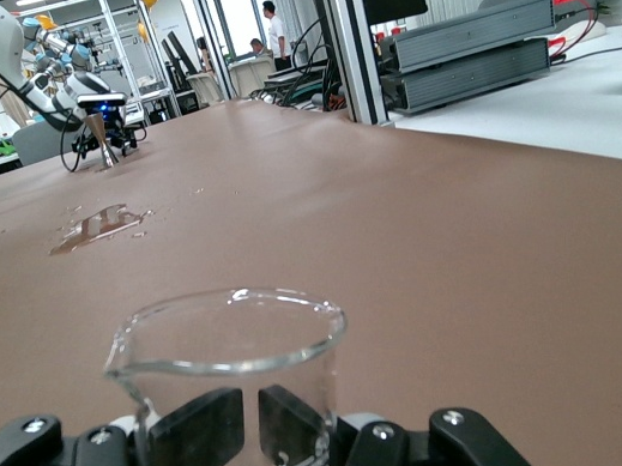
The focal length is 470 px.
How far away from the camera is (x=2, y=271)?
504mm

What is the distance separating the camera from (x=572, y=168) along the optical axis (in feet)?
1.21

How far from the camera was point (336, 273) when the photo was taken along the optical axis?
31.0cm

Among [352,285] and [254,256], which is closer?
[352,285]

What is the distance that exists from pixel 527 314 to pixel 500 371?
42mm

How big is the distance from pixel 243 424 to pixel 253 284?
0.23 m

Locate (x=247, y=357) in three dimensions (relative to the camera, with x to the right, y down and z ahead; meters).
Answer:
(-0.022, 0.043, 0.159)

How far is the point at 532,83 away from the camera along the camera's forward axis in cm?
73.8

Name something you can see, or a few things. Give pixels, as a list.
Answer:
- beaker (224, 361)

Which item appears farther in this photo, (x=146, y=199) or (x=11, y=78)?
(x=11, y=78)

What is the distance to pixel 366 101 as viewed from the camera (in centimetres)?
63.9

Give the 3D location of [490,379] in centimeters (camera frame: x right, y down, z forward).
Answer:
(7.4, 6.0, 19.8)

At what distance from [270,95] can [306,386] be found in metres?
1.40

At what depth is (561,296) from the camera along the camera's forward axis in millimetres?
234

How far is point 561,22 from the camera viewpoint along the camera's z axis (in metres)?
0.77

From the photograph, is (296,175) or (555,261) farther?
(296,175)

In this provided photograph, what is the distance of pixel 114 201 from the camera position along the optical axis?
2.218 ft
